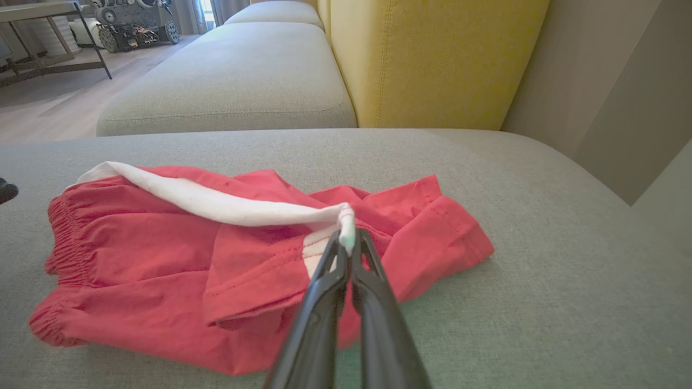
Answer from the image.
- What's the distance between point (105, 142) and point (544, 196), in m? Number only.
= 0.56
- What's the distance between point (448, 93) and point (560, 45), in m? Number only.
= 0.19
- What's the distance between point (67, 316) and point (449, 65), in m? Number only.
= 0.58
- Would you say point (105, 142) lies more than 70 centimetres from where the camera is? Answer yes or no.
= no
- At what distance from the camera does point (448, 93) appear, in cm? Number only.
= 51
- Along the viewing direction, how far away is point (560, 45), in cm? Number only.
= 44
